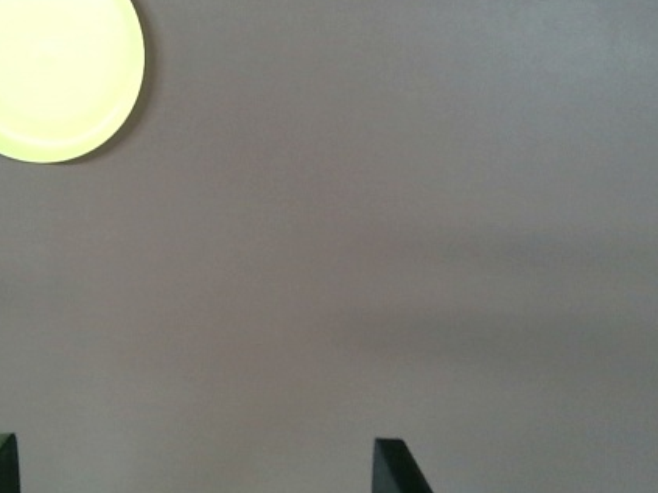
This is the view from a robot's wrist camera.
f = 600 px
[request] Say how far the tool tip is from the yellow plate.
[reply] roughly 44.4 centimeters
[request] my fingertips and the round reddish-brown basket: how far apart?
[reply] round reddish-brown basket not visible
